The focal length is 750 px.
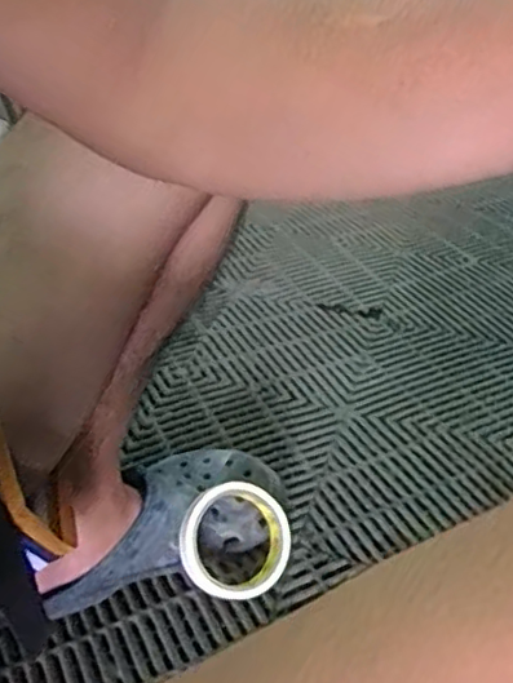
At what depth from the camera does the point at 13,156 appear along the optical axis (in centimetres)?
47.6

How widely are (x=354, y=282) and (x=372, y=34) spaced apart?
877 mm

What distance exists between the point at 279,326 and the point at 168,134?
71.4cm

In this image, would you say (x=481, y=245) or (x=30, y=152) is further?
(x=481, y=245)

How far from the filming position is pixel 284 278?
3.610 ft

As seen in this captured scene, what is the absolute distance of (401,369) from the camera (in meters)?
0.932

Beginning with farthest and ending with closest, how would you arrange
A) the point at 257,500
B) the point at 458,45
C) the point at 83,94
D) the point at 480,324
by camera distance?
1. the point at 480,324
2. the point at 257,500
3. the point at 83,94
4. the point at 458,45

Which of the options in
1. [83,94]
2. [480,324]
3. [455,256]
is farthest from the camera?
[455,256]

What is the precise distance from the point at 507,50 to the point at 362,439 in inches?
25.76

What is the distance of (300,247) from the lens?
117.1 centimetres

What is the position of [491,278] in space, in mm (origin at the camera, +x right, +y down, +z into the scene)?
(349, -94, 1107)

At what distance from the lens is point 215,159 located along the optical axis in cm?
28.6

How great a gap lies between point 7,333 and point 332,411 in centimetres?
46.5

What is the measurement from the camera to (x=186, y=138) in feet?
0.946

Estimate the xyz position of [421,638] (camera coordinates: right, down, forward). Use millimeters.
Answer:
(30, 54, 143)

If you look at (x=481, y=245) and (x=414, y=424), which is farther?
(x=481, y=245)

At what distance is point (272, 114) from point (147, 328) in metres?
0.302

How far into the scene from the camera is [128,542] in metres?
0.623

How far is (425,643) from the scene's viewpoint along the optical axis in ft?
0.466

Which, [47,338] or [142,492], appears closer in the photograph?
[47,338]

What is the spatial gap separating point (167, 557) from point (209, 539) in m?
0.042

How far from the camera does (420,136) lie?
0.231 meters

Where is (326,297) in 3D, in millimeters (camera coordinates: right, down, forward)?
(99, -63, 1065)
